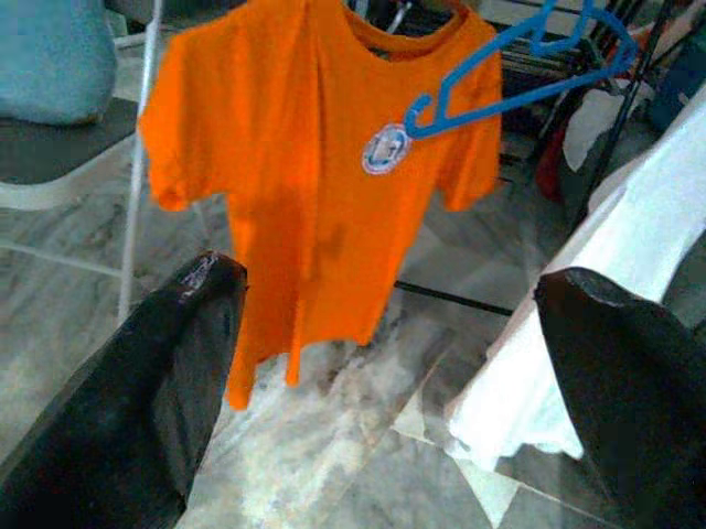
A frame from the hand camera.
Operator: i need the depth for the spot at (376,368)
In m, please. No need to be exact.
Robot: 0.95 m
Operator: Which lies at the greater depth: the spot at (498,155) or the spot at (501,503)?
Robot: The spot at (501,503)
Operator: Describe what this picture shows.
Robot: An orange T-shirt with a round emblem on its chest hangs above a marbled floor, with a blue hanger in front of it, white cloth to the right and two dark gripper fingers in the foreground.
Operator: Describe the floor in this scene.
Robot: The floor is grey and white with a marbled pattern.
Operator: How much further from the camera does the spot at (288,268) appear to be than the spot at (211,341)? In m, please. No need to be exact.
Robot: 0.50 m
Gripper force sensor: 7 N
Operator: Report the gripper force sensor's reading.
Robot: 7 N
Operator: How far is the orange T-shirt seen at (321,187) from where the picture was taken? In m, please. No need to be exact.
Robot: 0.52 m
